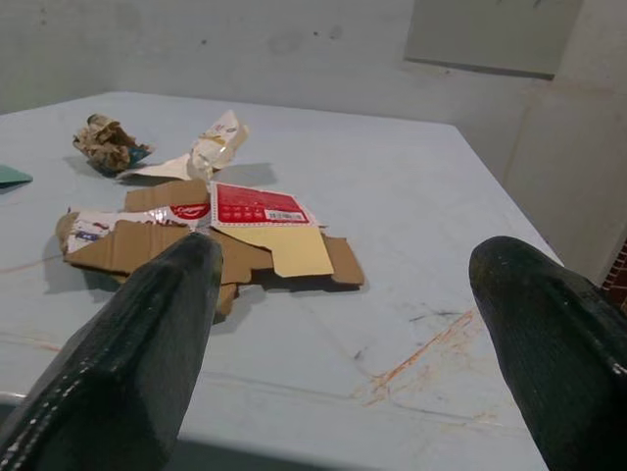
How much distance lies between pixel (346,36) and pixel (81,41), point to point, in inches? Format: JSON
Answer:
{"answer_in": 23.4}
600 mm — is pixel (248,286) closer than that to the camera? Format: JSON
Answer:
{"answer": true}
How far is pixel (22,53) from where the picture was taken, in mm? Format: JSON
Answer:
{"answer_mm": 917}
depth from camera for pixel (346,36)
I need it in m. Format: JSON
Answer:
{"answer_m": 0.841}
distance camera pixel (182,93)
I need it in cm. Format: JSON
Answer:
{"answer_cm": 90.9}
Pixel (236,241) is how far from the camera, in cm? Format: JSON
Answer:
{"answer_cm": 29.0}
